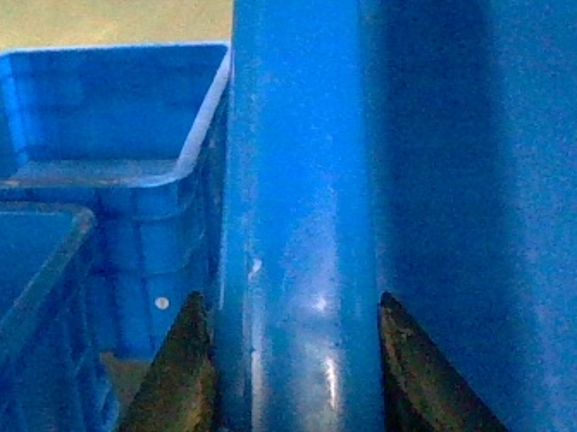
Measured from the camera, the empty blue crate seen at (37, 121) is 891 mm away.
Along the camera's viewing axis, point (531, 236) is 255 mm out.
Of point (93, 374) and point (247, 85), the one farther from the camera is point (93, 374).
In the depth comparison of point (111, 317) and point (250, 124), the closer one is point (250, 124).
From the lens, point (343, 388) is about 81 mm away.
Along the camera's viewing axis, point (302, 209) is 87 mm out.
